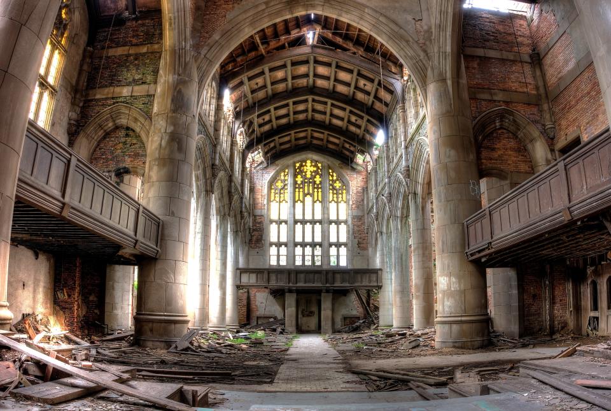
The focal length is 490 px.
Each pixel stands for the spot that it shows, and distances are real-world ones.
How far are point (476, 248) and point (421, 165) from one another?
313 inches

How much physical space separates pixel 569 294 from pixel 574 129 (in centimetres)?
497

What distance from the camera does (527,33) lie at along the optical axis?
56.6 ft

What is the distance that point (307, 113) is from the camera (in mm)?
30391

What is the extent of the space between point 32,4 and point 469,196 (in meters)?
11.4

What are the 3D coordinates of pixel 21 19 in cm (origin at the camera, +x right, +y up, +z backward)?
(-385, 253, -661)

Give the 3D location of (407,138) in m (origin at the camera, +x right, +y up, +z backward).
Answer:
(4.54, 2.99, -21.75)

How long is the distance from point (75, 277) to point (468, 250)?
1098 centimetres

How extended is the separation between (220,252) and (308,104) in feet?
34.5

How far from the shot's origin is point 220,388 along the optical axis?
7.31 m

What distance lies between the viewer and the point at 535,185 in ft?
31.7

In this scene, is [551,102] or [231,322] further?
[231,322]

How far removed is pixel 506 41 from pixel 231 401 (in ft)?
51.3

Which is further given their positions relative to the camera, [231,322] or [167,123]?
[231,322]

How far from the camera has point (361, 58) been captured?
75.9ft

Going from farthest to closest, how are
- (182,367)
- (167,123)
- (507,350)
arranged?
(167,123) > (507,350) > (182,367)

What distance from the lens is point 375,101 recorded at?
87.5 ft

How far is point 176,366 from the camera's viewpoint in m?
9.43

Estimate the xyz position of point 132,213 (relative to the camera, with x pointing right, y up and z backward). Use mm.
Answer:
(-4103, -196, -11500)

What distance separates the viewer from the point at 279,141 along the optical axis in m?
33.0

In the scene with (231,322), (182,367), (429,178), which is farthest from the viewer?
(231,322)

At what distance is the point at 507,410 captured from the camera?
4.75m

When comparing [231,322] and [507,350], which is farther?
[231,322]
